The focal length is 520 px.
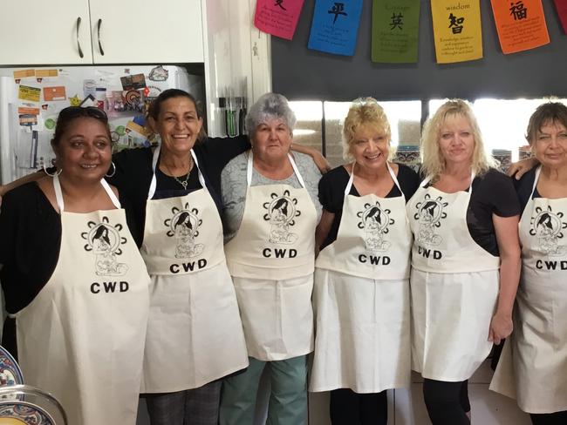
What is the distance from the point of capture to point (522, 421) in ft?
6.45

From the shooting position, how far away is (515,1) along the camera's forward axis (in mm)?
2096

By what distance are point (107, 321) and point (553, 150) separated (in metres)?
1.38

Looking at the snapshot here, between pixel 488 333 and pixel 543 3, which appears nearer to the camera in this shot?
pixel 488 333

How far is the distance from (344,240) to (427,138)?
43 cm

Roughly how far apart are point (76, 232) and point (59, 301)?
0.60ft

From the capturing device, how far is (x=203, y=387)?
1651 millimetres

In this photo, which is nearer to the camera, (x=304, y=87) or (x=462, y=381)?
(x=462, y=381)

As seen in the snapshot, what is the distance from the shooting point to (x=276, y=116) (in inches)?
65.1

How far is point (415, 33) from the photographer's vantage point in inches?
84.9

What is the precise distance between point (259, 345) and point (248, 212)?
434mm

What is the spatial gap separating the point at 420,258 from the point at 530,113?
3.18 feet

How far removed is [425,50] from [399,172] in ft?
2.35

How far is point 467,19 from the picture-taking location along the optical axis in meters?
2.12

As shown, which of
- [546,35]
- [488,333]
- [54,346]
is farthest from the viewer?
[546,35]

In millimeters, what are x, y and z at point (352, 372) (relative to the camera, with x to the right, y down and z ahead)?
(231, 533, 1746)

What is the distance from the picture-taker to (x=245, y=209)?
65.1 inches

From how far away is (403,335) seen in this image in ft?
5.69

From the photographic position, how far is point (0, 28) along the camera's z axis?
182 cm

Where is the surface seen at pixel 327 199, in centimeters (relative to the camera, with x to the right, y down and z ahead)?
(15, -4, 174)

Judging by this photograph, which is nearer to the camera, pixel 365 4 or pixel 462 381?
pixel 462 381

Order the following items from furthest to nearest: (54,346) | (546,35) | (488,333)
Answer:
1. (546,35)
2. (488,333)
3. (54,346)

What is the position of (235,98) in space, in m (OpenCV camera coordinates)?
(-0.20, -0.46, 2.12)
